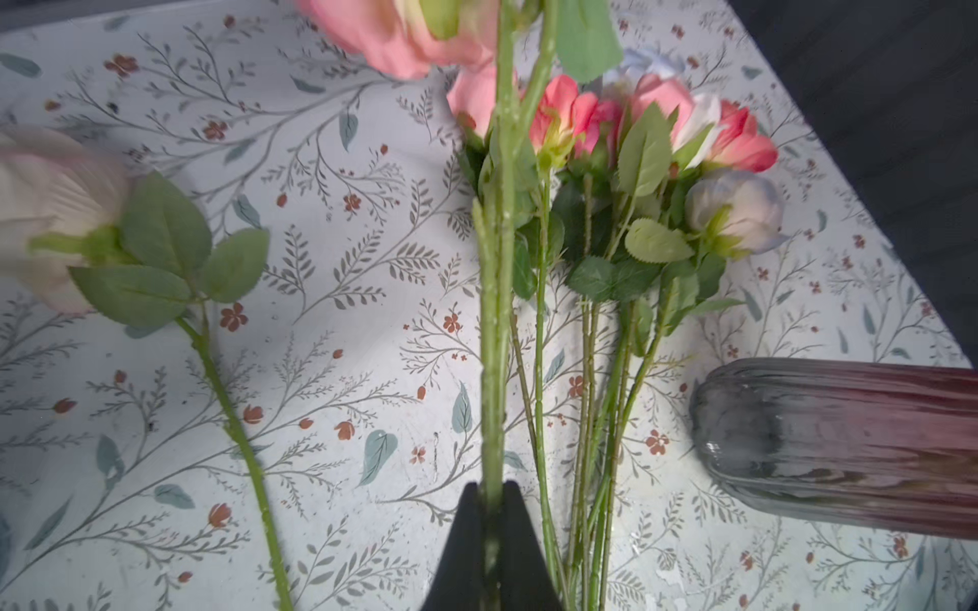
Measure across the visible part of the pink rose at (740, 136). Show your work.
Actual size ≈ 4.6 cm
Edges: (720, 132), (773, 145)
Size in the image = √((773 − 720)² + (145 − 132)²) = 55 px
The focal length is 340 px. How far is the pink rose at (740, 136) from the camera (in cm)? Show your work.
Depth = focal length × actual size ÷ size in the image = 340 × 4.6 ÷ 55 = 28.4 cm
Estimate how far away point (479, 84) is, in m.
0.257
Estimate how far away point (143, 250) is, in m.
0.209
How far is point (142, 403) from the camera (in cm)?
20.4
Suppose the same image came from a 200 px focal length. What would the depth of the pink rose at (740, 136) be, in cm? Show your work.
Depth = focal length × actual size ÷ size in the image = 200 × 4.6 ÷ 55 = 16.7 cm
